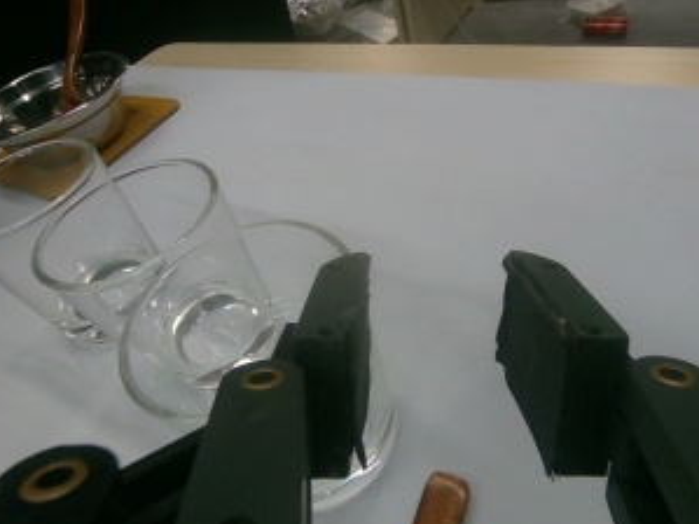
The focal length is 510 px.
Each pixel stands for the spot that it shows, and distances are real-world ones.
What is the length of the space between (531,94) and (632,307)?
0.616ft

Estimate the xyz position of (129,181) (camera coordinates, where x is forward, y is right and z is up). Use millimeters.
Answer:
(232, -96, 35)

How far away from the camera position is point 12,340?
11.94 inches

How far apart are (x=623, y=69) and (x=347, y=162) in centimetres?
22.9

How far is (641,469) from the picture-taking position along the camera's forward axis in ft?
0.211

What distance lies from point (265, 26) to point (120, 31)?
455mm

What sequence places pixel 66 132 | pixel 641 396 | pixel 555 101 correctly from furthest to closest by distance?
pixel 66 132, pixel 555 101, pixel 641 396

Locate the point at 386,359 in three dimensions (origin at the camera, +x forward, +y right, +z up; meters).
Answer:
(0.227, 0.017, -0.043)

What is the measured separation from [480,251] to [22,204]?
235 millimetres

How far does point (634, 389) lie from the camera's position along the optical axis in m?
0.065

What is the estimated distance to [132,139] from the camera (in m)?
0.435

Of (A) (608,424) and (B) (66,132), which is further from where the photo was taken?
(B) (66,132)

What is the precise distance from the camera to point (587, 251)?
23.8 cm

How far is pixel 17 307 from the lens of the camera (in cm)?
32.3

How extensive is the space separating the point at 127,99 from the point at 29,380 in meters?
0.312

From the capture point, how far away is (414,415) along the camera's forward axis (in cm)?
20.5

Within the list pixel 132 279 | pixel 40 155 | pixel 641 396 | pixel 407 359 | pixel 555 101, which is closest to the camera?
pixel 641 396

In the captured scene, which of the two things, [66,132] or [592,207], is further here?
[66,132]

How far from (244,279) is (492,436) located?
112 mm

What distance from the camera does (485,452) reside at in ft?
0.612

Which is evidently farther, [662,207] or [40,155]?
[40,155]

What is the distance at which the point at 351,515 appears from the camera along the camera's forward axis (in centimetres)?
18.5

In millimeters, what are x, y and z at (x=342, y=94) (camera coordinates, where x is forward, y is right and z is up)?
(408, -5, 134)
